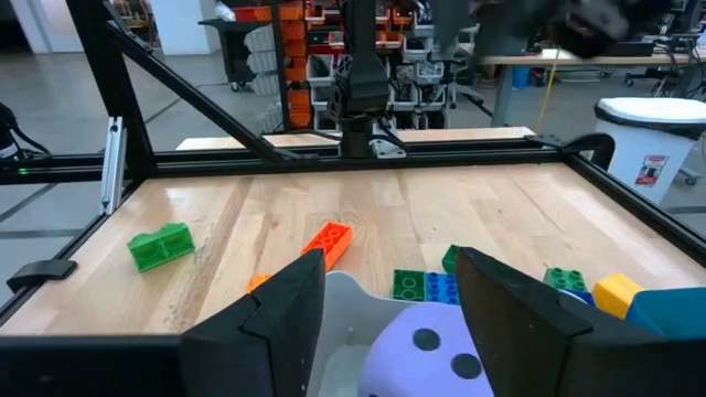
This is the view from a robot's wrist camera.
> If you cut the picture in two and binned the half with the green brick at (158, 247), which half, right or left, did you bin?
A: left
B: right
A
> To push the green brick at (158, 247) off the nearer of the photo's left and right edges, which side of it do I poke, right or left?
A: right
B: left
A
